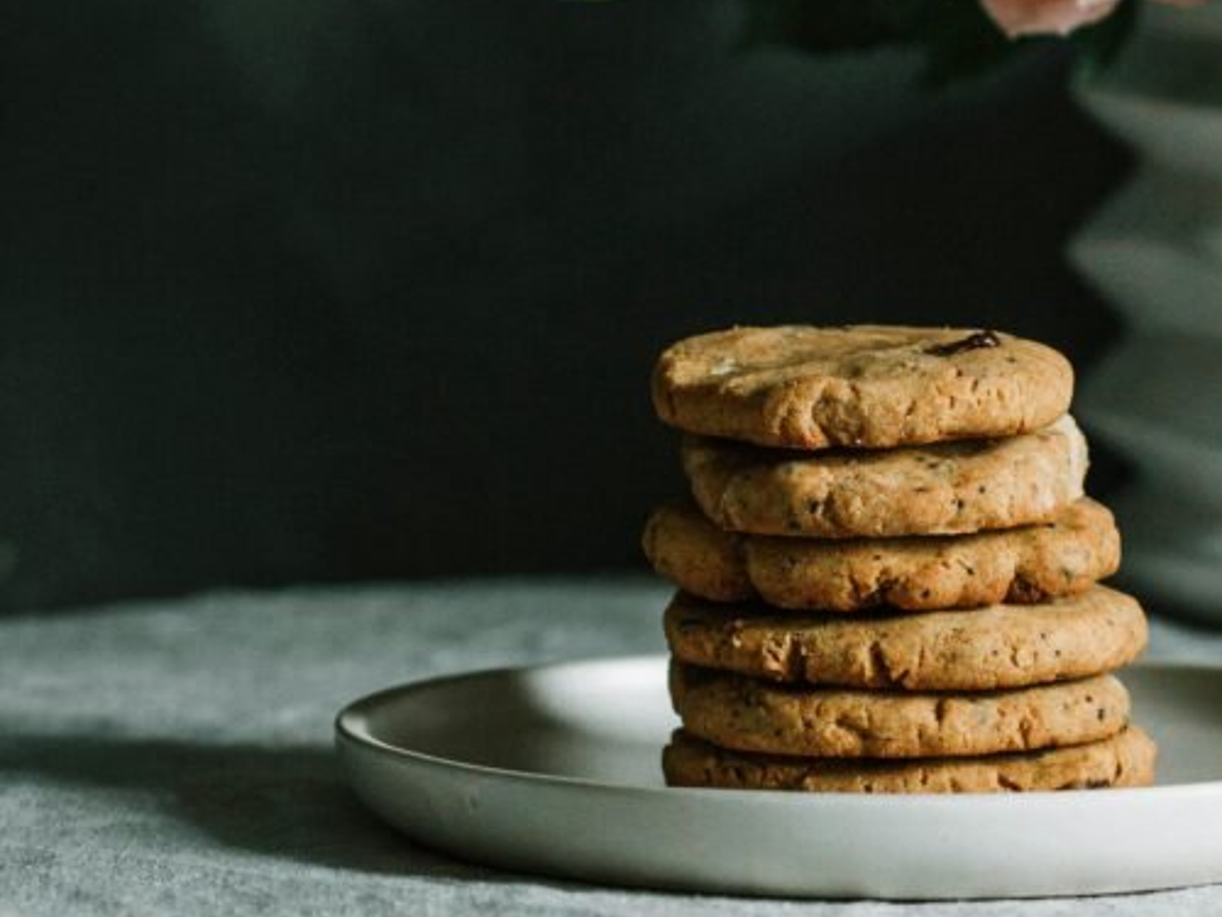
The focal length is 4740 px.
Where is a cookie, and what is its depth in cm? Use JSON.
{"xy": [922, 776], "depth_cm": 73.0}
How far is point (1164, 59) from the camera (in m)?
1.01
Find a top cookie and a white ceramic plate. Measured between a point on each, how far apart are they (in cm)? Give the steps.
Top cookie: at (859, 385), depth ~ 73.8 cm
White ceramic plate: at (917, 847), depth ~ 70.8 cm
Offset in the image plane ~ 6.9 cm
Depth offset = 73.8 - 70.8 = 3.0 cm
Distance = sqrt(offset in the image plane**2 + depth offset**2) = sqrt(6.9**2 + 3.0**2) = 7.5 cm
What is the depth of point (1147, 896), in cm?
72.1
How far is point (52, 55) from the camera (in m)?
1.13
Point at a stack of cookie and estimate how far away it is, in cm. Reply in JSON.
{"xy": [890, 566], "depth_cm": 73.0}
